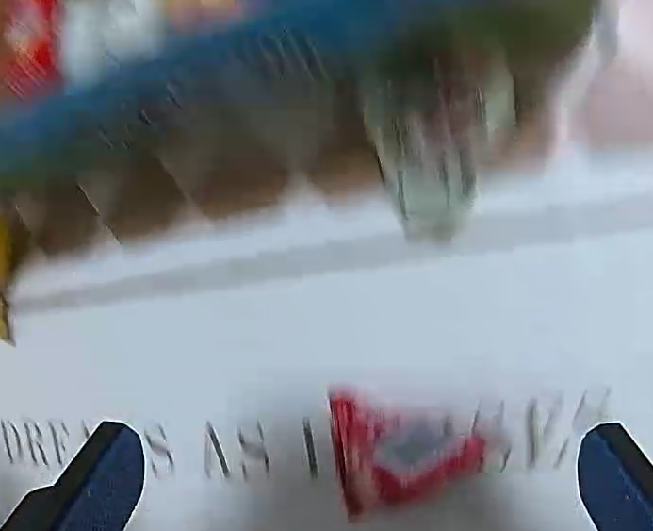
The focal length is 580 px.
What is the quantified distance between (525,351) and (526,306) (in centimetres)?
2.2

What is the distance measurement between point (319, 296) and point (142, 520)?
0.652 feet

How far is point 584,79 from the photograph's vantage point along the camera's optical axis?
0.259 m

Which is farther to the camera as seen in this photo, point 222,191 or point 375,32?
point 222,191

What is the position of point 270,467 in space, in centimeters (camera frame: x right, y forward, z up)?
(-3.2, 31.6, -11.4)

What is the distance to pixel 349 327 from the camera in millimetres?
301

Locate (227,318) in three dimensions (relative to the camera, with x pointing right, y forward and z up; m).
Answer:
(-0.056, 0.325, -0.030)

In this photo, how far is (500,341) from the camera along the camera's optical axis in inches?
10.80

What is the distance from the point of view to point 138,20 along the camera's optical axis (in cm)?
30.9

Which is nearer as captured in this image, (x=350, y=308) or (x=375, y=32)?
(x=375, y=32)

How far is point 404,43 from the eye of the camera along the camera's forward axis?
0.227m

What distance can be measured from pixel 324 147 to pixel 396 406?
5.54 inches

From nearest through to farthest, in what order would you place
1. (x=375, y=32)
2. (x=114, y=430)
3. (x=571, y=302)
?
(x=114, y=430) < (x=375, y=32) < (x=571, y=302)

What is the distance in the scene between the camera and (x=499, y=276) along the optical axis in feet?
0.901

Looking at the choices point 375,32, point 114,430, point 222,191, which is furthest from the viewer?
point 222,191

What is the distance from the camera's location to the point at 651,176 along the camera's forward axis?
24.9cm

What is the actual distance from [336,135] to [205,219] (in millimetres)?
90

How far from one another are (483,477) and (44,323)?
0.995 feet

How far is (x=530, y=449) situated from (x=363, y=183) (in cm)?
16.0

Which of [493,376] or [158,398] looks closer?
[493,376]

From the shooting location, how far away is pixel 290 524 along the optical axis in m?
0.312

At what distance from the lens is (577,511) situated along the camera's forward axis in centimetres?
25.9

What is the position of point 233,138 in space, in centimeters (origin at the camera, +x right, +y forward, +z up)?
(-5.4, 32.4, 7.2)
